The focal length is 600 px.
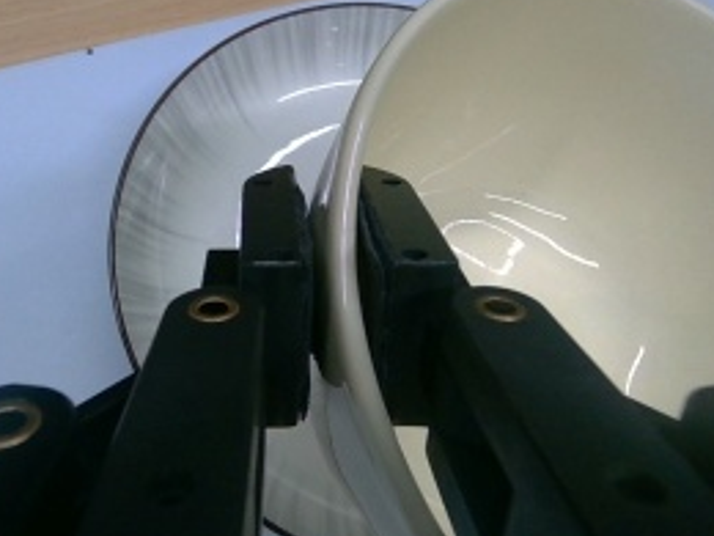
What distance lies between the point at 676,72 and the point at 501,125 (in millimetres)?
34

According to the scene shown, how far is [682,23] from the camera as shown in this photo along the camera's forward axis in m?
0.12

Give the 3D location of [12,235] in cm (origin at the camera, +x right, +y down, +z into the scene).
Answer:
(-11.1, -1.1, 18.0)

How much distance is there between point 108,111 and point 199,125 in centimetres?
4.3

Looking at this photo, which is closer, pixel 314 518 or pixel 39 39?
pixel 314 518

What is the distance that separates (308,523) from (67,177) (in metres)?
0.13

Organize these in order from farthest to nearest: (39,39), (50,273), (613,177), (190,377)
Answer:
(39,39) → (50,273) → (613,177) → (190,377)

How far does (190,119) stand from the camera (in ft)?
0.60

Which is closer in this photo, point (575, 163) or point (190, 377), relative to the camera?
point (190, 377)

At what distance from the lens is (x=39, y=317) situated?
0.569 ft

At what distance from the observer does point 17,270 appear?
0.18 meters

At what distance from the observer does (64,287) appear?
0.18 metres

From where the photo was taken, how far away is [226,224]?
0.19 m

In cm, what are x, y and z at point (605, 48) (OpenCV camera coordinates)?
(4.7, -4.2, 11.8)

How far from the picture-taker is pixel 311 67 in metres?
0.21

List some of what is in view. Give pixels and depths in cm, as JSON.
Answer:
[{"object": "cream bowl", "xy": [605, 193], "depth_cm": 14.1}]

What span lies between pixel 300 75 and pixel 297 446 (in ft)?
0.41

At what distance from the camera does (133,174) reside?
0.540ft
